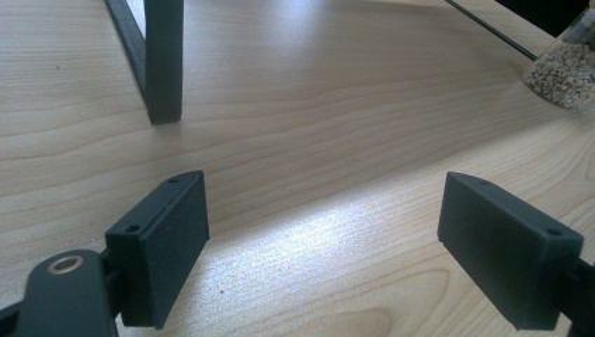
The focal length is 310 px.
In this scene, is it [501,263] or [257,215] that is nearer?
[501,263]

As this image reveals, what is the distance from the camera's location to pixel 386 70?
248mm

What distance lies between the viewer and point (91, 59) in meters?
0.16

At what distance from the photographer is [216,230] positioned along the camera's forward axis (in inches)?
4.69

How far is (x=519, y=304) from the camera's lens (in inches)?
2.54

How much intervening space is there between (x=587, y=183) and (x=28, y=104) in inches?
13.70

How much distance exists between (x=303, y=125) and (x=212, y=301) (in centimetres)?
10.5

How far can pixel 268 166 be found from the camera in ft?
0.48

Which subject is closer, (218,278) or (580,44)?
(218,278)

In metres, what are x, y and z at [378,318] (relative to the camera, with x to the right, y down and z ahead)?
(0.031, 0.057, 0.115)

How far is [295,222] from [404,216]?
5.8cm

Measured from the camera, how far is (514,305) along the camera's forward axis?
0.07m

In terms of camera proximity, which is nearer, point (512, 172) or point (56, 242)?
point (56, 242)

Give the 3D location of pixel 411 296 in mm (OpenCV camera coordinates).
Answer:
(47, 53, 125)

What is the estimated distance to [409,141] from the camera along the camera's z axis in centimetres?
19.4

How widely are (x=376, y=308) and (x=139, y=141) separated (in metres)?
0.12

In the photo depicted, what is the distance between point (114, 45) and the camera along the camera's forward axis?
17.2 centimetres
